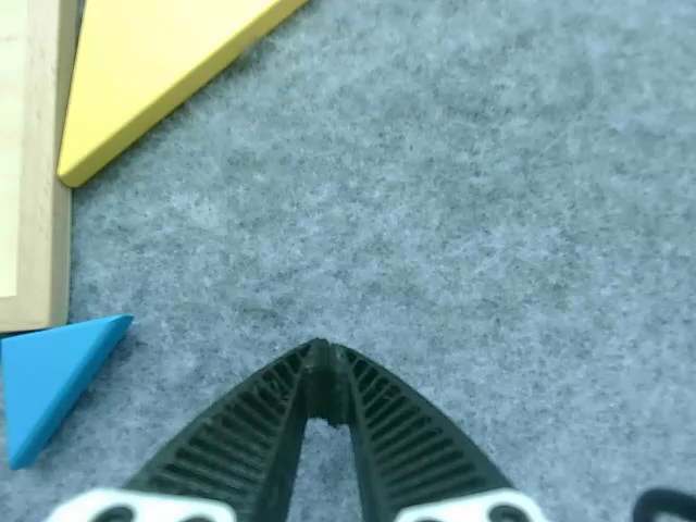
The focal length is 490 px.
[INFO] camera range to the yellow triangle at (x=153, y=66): 13.9 centimeters
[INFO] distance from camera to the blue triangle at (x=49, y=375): 12.5 centimeters
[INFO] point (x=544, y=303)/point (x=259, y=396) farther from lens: point (x=544, y=303)
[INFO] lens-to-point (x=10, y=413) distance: 12.4 centimeters
